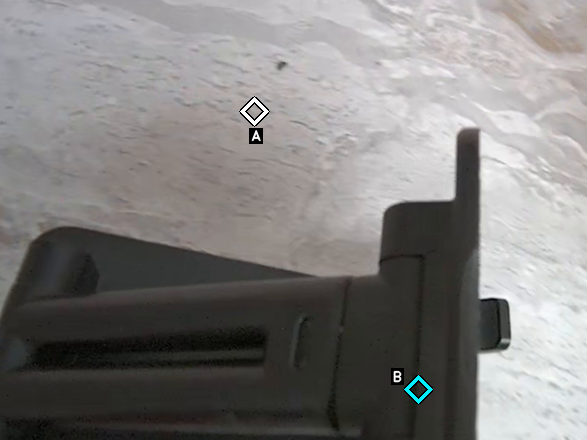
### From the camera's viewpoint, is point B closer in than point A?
yes

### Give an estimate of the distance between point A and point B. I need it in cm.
17.6

